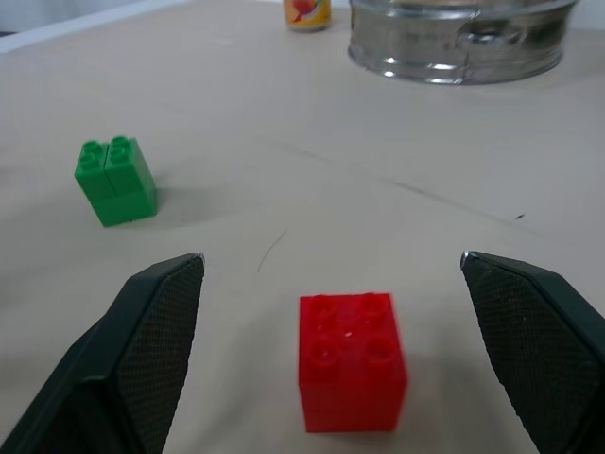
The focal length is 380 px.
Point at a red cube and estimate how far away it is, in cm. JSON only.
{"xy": [352, 364], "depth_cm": 10.4}
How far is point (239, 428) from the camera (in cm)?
12.2
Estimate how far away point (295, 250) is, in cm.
18.6
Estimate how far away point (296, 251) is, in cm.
18.6
